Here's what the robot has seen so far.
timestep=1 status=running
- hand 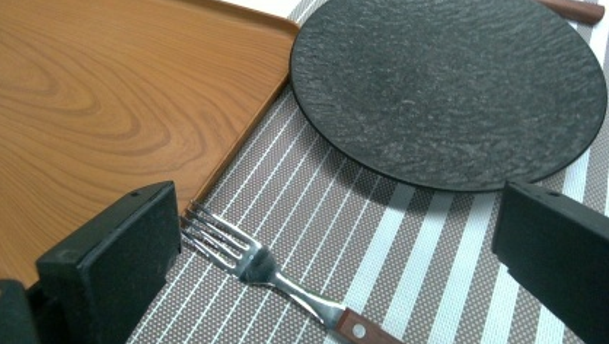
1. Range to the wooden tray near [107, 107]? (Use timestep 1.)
24.6 centimetres
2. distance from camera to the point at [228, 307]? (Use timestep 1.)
17.2 centimetres
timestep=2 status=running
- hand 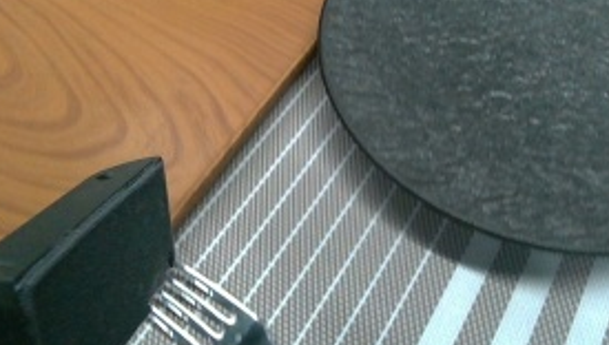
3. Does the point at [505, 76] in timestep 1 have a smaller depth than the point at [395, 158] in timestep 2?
no
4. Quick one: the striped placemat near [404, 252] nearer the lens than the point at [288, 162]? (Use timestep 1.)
yes
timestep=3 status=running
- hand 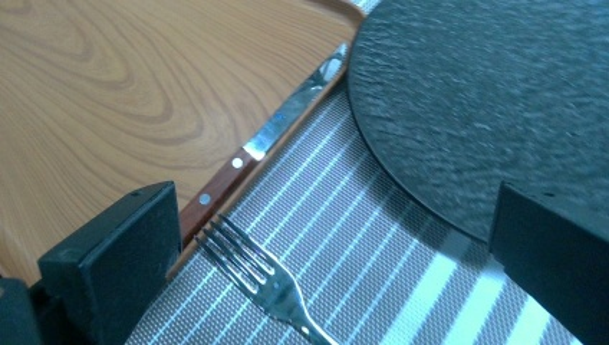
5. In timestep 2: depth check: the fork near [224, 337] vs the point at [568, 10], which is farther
the point at [568, 10]
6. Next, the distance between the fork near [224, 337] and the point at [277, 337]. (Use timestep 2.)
1.9 centimetres
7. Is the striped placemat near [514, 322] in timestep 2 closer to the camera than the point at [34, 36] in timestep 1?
yes
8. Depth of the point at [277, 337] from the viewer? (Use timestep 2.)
18.2 centimetres
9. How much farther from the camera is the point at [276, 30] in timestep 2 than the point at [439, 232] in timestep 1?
6.5 centimetres
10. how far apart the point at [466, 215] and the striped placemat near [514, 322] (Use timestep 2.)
4.4 centimetres
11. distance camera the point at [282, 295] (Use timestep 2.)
18.9 centimetres
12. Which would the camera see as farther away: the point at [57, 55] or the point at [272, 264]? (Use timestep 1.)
the point at [57, 55]
